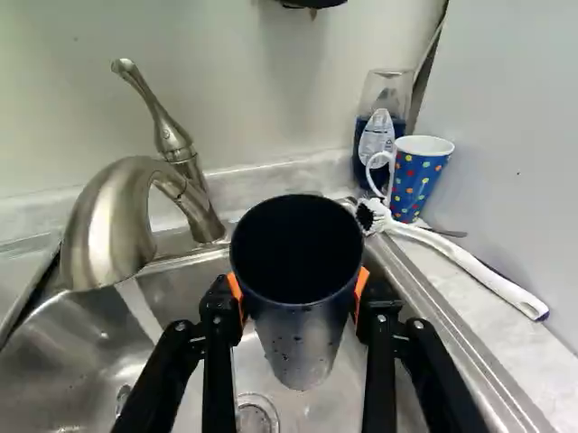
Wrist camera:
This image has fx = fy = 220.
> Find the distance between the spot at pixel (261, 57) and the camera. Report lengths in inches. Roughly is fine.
13 in
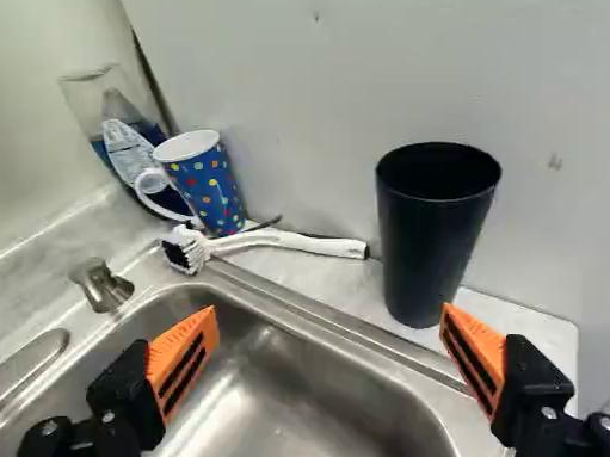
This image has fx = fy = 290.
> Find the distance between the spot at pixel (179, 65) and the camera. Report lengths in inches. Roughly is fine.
15 in
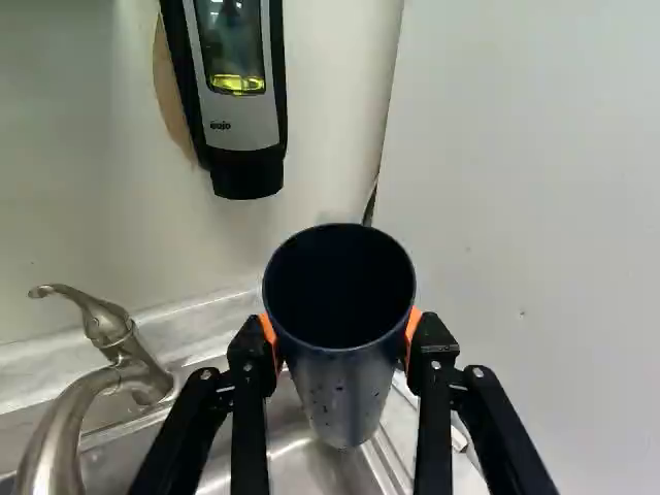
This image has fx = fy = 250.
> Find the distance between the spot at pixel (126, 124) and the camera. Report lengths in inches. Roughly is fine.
11 in
